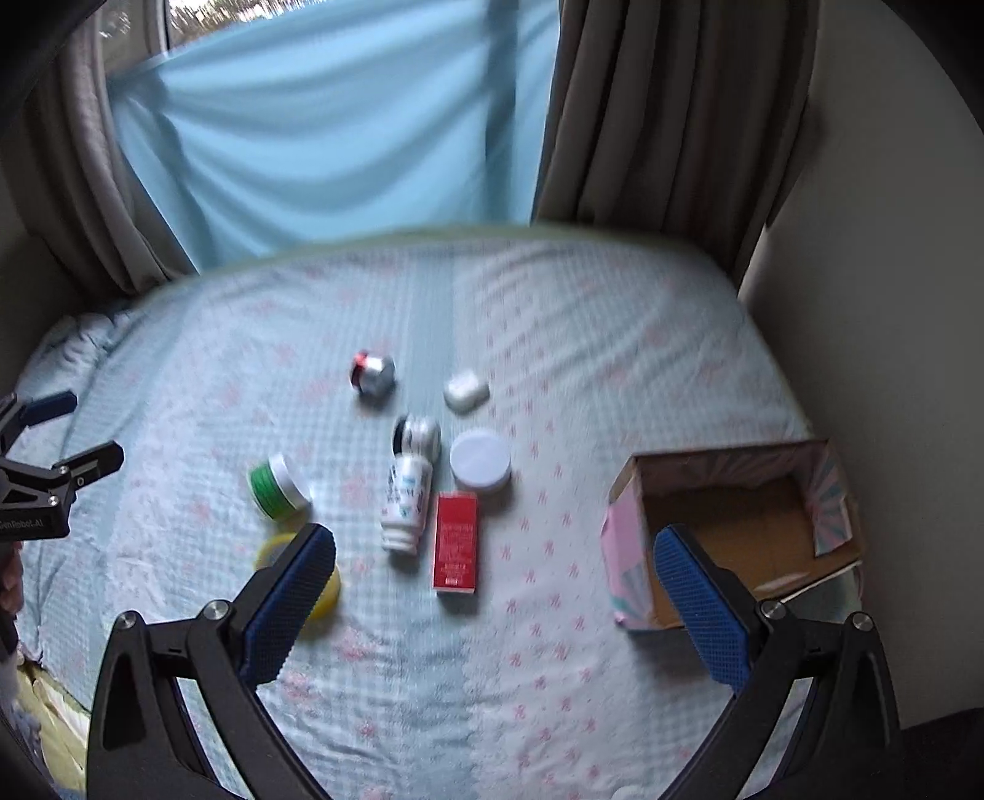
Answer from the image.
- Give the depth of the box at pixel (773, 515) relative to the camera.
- 39.3cm
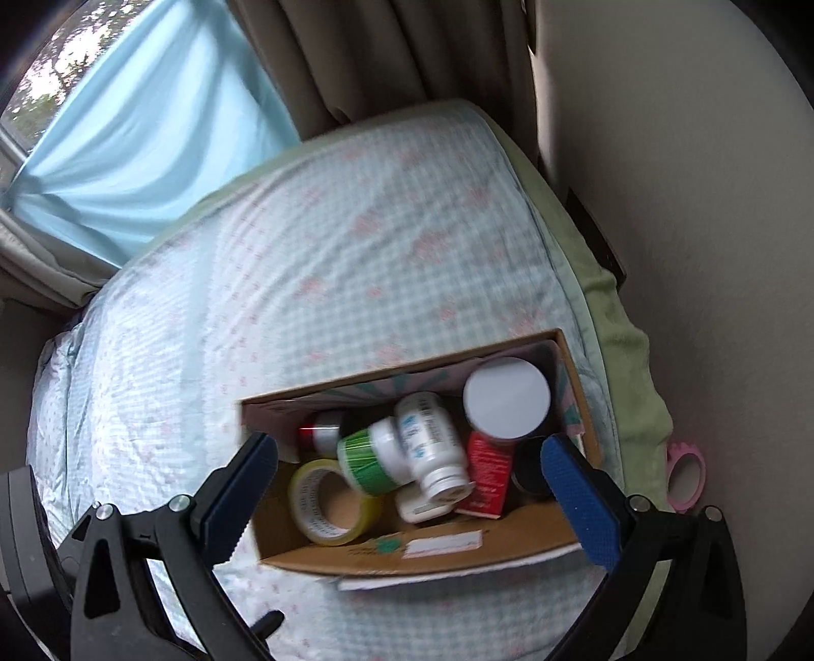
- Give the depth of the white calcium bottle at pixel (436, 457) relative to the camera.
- 23.9cm
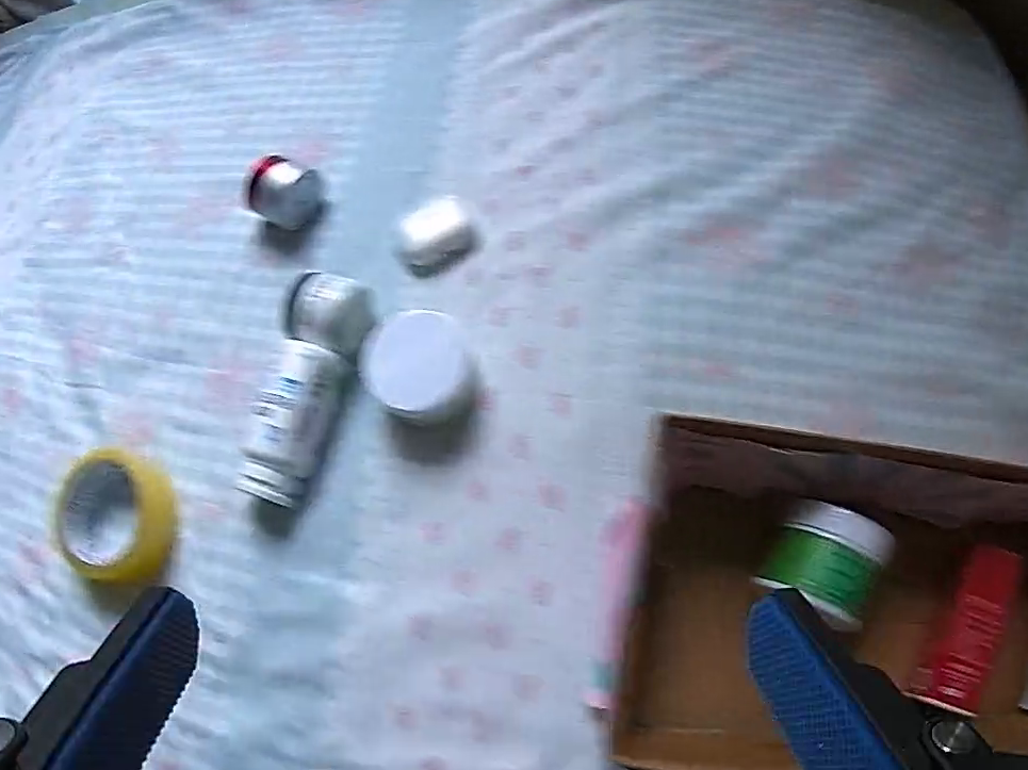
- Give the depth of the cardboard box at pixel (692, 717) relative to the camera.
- 34.2cm
